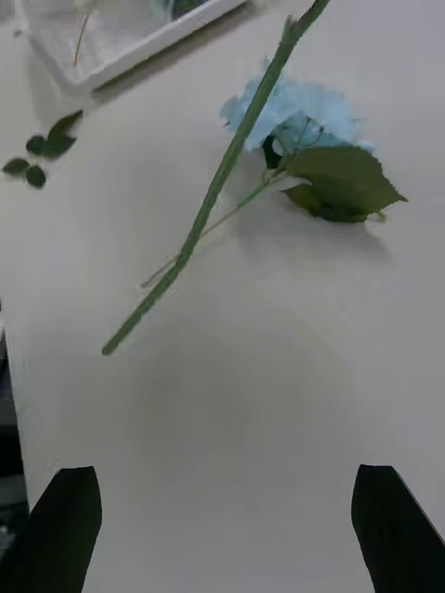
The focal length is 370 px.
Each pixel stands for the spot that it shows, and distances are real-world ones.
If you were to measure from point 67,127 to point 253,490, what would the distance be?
580mm

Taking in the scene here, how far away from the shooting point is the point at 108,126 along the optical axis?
55.0cm

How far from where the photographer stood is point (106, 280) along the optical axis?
43.4 cm

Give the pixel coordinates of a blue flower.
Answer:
(300, 116)

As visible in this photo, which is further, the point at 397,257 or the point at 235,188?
the point at 235,188

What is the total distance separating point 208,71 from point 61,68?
216 millimetres

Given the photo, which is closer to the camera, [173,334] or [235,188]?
[173,334]

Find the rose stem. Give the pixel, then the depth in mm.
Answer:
(198, 223), 422 mm

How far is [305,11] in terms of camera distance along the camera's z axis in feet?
1.734

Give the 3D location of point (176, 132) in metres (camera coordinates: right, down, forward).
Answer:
(-0.057, -0.229, 0.502)

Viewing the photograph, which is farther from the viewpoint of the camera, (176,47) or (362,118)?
(176,47)

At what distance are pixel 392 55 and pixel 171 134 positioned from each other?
0.975ft

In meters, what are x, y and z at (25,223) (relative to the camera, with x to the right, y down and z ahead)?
(-0.274, -0.106, 0.516)

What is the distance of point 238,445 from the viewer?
32.0cm

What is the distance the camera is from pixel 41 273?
468 mm

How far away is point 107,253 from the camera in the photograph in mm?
450

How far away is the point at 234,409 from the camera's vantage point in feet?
1.093

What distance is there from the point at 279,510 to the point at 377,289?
0.210 meters

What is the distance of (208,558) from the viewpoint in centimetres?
29.2
